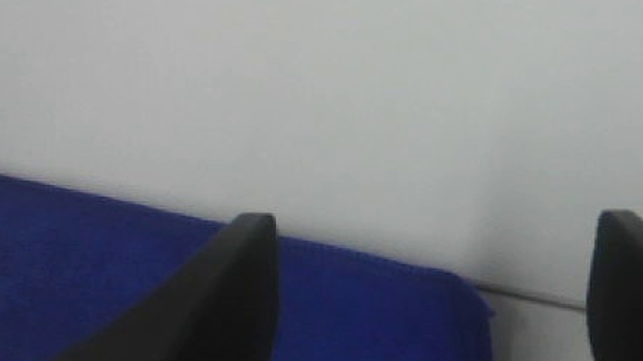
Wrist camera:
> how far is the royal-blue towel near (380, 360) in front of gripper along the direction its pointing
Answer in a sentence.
Looking down the gripper's axis, the fingertips are behind the royal-blue towel near (380, 360) by 4.9 centimeters.
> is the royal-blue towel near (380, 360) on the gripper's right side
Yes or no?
No.
